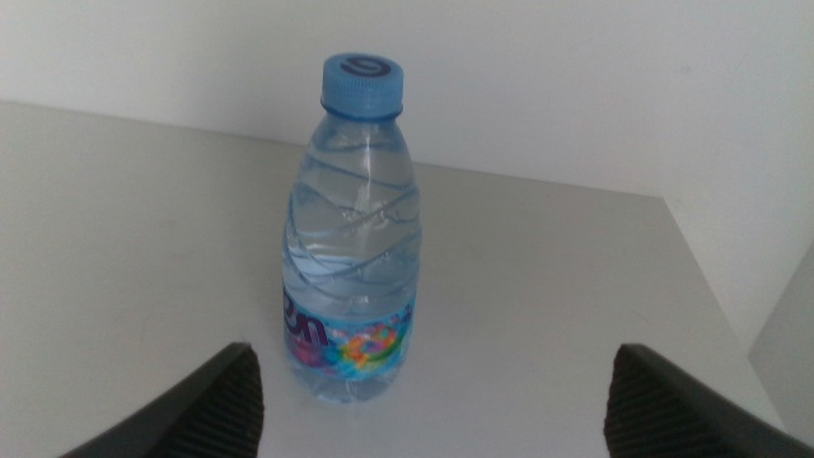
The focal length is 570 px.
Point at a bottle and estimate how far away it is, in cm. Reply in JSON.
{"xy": [351, 239], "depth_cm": 24.2}
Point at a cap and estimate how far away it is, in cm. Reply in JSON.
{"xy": [363, 76], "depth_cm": 21.4}
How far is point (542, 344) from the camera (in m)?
0.343
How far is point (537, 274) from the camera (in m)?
0.400
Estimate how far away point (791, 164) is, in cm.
48.0
